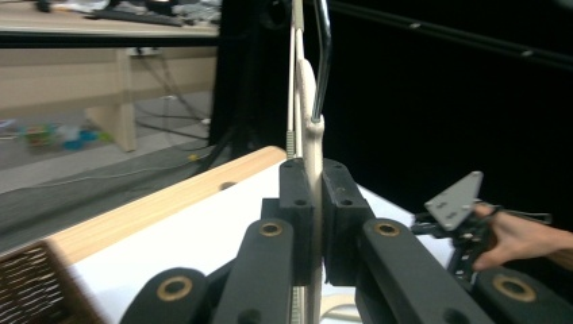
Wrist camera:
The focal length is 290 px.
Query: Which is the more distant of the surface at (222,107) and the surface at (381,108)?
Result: the surface at (222,107)
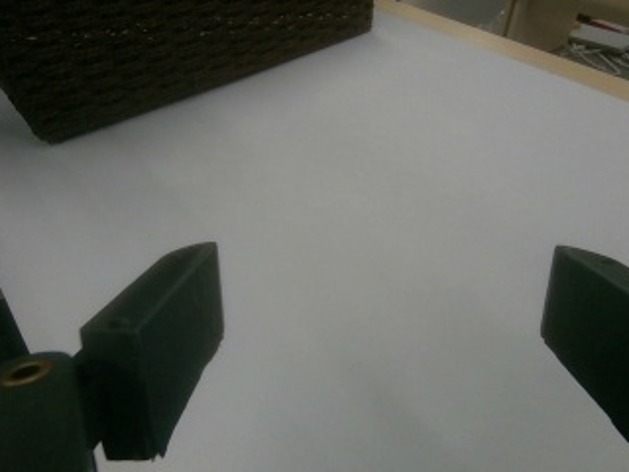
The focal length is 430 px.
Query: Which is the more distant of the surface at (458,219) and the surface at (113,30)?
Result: the surface at (113,30)
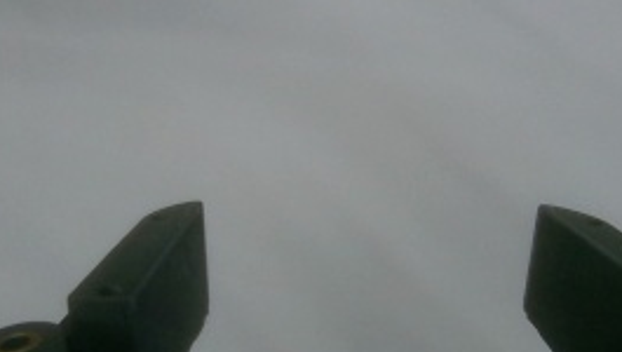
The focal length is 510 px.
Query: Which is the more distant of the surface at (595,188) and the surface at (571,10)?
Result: the surface at (571,10)
